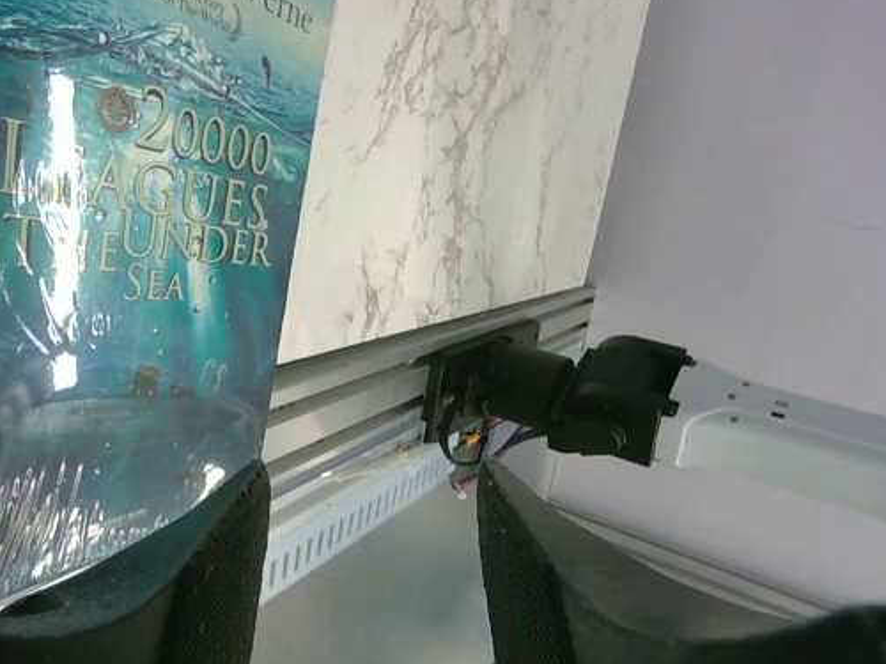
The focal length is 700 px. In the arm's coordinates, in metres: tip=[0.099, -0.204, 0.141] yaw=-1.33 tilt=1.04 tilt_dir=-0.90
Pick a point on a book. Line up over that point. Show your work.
Book: pixel (77, 138)
Where the gripper would land: (55, 355)
Gap right in the picture ≈ 0.021 m
Gap up in the picture ≈ 0.058 m
Picture right, in the arm's axes = (cos(yaw), sin(yaw)) = (cos(-1.33), sin(-1.33)) = (0.238, -0.971)
Picture up, in the arm's axes = (-sin(yaw), cos(yaw)) = (0.971, 0.238)
Move = gap right × picture right + gap up × picture up = 0.021 × (0.238, -0.971) + 0.058 × (0.971, 0.238) = (0.061, -0.007) m
Goal = tip + move = (0.099, -0.204) + (0.061, -0.007) = (0.160, -0.211) m
Distance to move = √(0.061² + (-0.007)²) = 0.061 m
Lined up before the move (within 0.02 m)? 0.061 ≥ 0.02, so no
